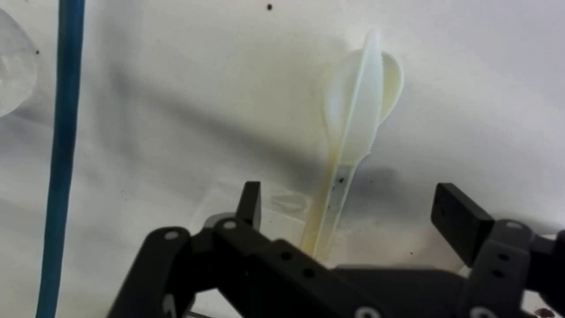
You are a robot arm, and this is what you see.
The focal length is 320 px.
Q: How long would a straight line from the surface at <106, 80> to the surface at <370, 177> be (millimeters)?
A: 151 mm
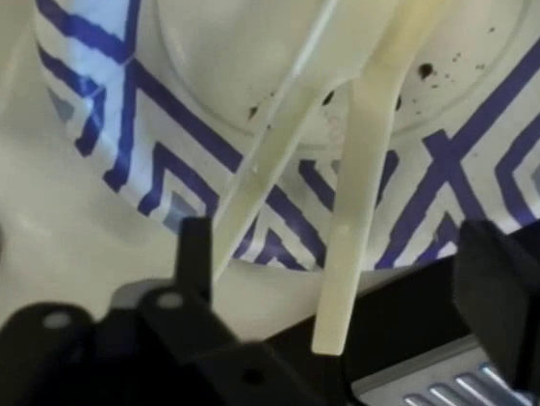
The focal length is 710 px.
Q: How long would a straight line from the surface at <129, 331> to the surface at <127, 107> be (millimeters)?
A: 76 mm
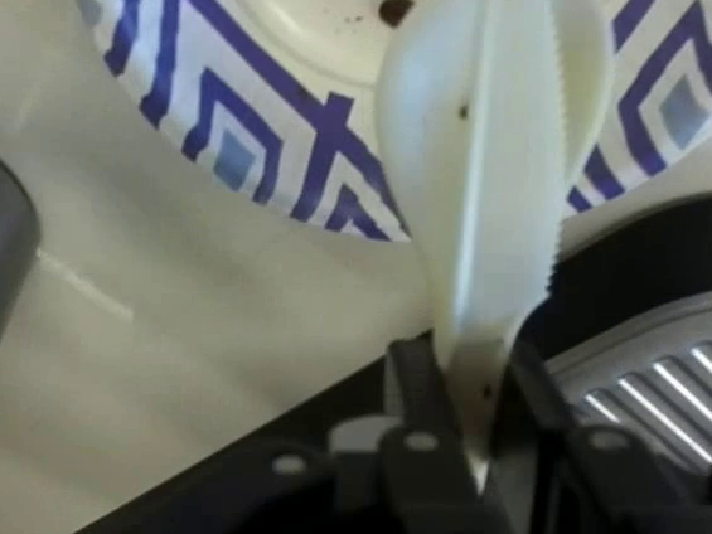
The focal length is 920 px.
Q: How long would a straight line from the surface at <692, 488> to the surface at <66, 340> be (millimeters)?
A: 244 mm
